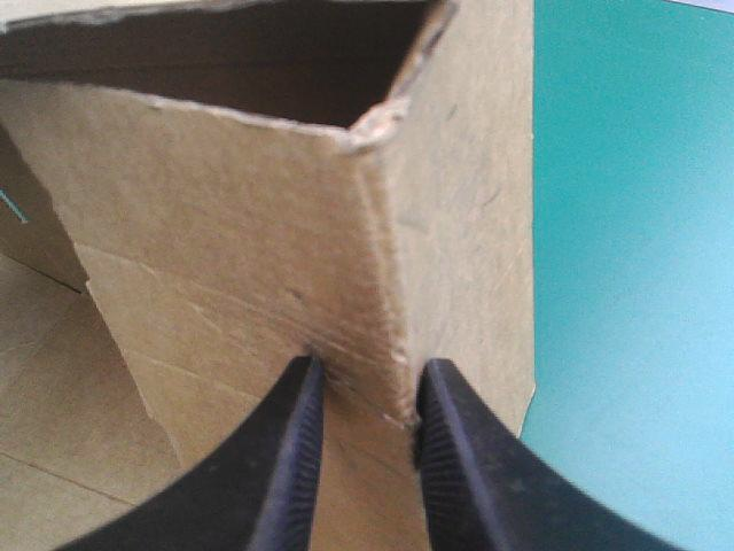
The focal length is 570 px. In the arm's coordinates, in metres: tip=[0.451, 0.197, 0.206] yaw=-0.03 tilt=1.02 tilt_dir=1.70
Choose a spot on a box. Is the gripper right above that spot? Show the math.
Box: pixel (231, 207)
Spot straight below the gripper: (372, 397)
Offset right in the image ≈ -0.017 m
Offset up in the image ≈ 0.022 m
Image right, in the arm's axes = (cos(yaw), sin(yaw)) = (cos(-0.03), sin(-0.03)) = (1.000, -0.030)
Image up, in the arm's axes = (-sin(yaw), cos(yaw)) = (0.030, 1.000)
Move = offset right × image right + offset up × image up = -0.017 × (1.000, -0.030) + 0.022 × (0.030, 1.000) = (-0.016, 0.023) m
Target = tip + move = (0.451, 0.197) + (-0.016, 0.023) = (0.435, 0.220) m
Distance to move = √((-0.016)² + 0.023²) = 0.028 m
Lined up (within 0.02 m)? 0.028 ≥ 0.02, so no
